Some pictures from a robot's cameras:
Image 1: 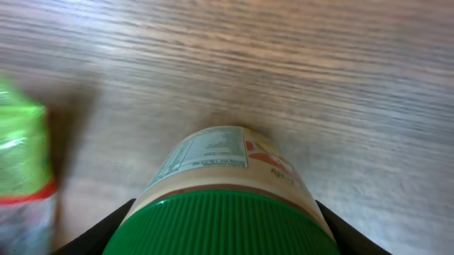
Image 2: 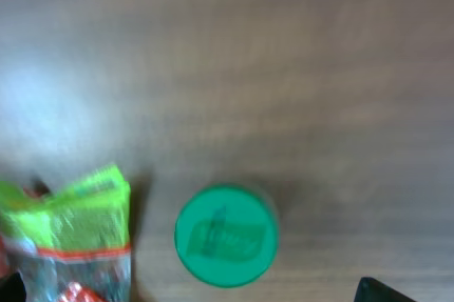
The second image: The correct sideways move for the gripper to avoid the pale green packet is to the right.
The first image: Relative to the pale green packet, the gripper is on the right.
